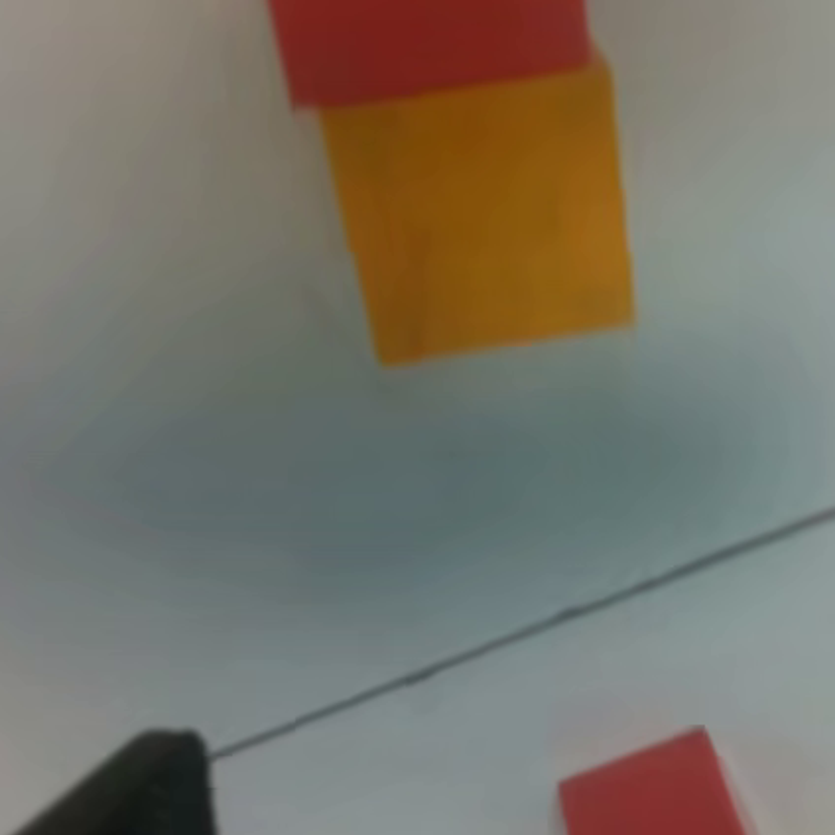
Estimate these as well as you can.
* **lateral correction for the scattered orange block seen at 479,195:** left
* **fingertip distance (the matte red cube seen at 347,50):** 9 cm
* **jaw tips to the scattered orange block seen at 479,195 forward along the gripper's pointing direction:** 7 cm
